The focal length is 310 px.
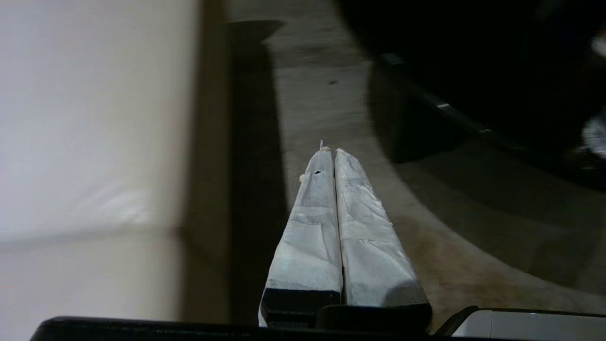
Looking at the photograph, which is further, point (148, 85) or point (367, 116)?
point (367, 116)

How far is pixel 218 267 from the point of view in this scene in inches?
18.52

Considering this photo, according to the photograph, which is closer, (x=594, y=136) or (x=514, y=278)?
(x=594, y=136)

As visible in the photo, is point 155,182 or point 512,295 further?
point 512,295

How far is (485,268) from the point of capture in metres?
0.707

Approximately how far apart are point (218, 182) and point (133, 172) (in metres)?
0.191

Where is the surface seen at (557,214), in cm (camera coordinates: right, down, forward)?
(64.9, 9.8, 77.0)

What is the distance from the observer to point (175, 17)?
494 millimetres

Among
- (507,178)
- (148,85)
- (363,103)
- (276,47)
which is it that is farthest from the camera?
(276,47)

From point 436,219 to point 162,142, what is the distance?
2.185ft

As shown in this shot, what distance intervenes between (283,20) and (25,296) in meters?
1.222

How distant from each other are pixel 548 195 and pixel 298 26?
3.323 ft

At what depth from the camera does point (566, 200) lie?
789mm

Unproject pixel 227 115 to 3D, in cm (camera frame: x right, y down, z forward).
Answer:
(-17.2, -13.6, 69.4)

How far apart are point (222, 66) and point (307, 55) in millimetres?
510

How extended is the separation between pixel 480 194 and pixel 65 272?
2.842 ft

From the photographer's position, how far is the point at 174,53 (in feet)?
1.481

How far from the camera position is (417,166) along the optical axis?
0.857 metres

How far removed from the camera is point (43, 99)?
15.95 inches

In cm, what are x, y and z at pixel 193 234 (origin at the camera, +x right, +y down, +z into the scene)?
(-12.7, 6.9, 35.8)

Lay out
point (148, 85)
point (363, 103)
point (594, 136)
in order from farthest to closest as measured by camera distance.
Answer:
point (363, 103), point (148, 85), point (594, 136)

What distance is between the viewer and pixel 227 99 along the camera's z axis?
28.80 inches

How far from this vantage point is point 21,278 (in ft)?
0.955
